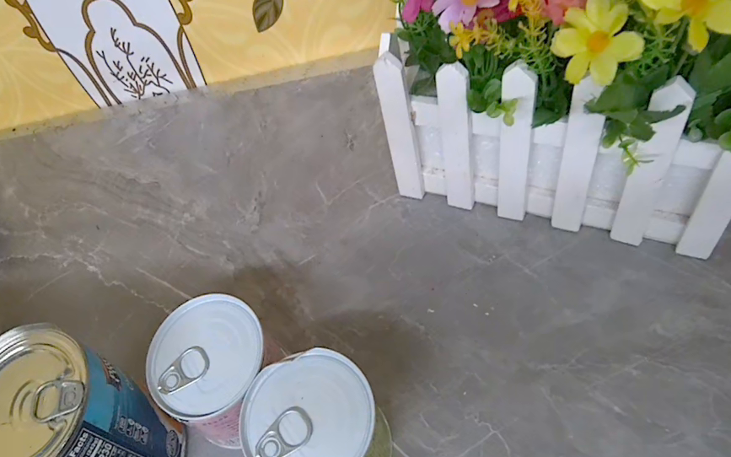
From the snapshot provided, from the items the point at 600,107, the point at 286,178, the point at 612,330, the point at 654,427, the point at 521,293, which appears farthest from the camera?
the point at 286,178

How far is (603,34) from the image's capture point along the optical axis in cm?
26.9

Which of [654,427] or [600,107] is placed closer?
[600,107]

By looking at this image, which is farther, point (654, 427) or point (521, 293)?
point (521, 293)

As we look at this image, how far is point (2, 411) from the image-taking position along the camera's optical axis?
27.3cm

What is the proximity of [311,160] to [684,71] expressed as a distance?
0.872 feet

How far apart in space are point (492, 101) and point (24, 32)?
43.6cm

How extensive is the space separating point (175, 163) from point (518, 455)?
359mm

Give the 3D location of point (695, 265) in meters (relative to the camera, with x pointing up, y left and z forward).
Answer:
(-0.025, -0.201, 0.376)

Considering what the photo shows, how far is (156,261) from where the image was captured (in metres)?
0.45

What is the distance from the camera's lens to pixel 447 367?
36.4cm

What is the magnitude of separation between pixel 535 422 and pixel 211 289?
9.62 inches

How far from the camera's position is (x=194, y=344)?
33.2 centimetres

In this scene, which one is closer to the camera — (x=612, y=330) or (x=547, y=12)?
(x=547, y=12)

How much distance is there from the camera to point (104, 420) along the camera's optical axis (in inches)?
10.93

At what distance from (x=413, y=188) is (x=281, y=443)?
20.8 cm

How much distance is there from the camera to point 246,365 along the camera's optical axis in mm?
318

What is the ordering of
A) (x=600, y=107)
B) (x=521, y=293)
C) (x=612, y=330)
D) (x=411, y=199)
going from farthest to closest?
1. (x=411, y=199)
2. (x=521, y=293)
3. (x=612, y=330)
4. (x=600, y=107)

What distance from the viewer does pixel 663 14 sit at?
242 millimetres

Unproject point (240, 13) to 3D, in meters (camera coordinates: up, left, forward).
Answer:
(0.171, 0.112, 0.522)

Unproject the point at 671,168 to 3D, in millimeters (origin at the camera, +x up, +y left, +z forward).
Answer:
(26, -163, 334)

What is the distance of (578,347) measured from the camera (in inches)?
14.08

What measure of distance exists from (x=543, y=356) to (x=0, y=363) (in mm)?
318
